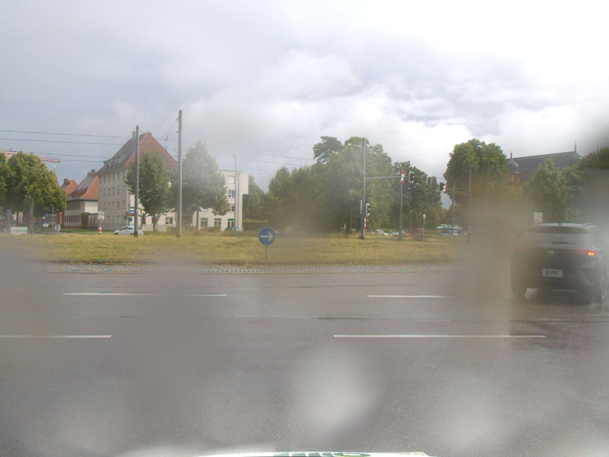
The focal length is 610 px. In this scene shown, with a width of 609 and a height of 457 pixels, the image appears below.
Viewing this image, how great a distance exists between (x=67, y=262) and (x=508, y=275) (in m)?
12.3

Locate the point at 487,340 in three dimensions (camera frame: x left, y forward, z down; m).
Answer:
(-2.45, 8.32, 1.43)

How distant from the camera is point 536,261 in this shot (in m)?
12.3

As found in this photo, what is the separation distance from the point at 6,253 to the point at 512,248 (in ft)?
51.3

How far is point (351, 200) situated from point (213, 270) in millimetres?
60349

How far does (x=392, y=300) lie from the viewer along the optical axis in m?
12.1

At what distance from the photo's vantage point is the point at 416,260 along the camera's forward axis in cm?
2157

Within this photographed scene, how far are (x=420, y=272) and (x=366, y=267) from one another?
161 centimetres

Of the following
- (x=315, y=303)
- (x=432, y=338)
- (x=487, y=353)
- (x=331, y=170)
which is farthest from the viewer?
(x=331, y=170)

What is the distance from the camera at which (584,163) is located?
61758 millimetres

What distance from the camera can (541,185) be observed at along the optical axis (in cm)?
7282

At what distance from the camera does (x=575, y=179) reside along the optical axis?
197ft

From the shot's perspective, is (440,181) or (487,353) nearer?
(487,353)

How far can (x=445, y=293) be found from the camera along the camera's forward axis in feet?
43.3

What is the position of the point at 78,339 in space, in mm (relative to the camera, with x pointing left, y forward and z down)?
(2837, 7675, 1333)

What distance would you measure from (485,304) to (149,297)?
6.28 m

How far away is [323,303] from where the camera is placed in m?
11.2

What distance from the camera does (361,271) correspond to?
18158 millimetres

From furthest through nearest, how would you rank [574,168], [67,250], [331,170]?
[331,170] → [574,168] → [67,250]

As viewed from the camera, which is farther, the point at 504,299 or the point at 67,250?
the point at 67,250

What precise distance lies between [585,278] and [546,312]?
956mm

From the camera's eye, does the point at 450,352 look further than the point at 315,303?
No

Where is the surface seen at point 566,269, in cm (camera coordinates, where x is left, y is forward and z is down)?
(-509, 1209, 75)
